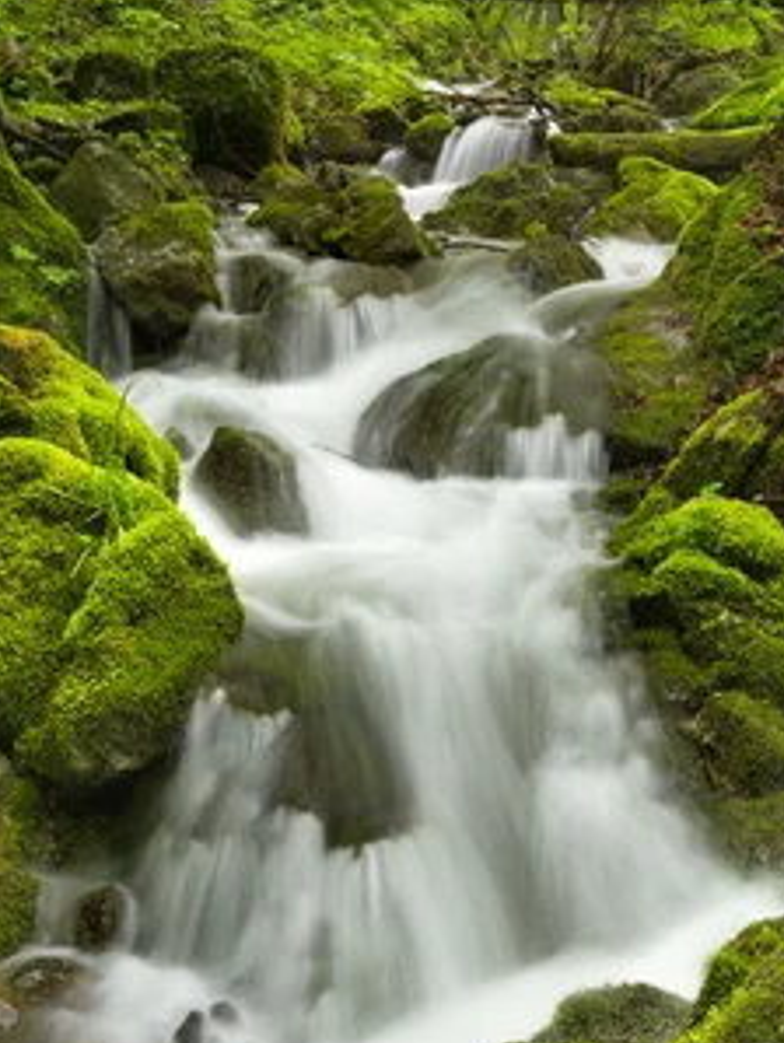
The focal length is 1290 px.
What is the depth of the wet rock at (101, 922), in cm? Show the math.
Opposite edges: (102, 885), (102, 952)
Physical size: about 22.9 cm
Size in the image = 952 - 885 = 67 px
Depth = focal length * physical size / size in the image = 1290 * 22.9 / 67 = 440.9 cm
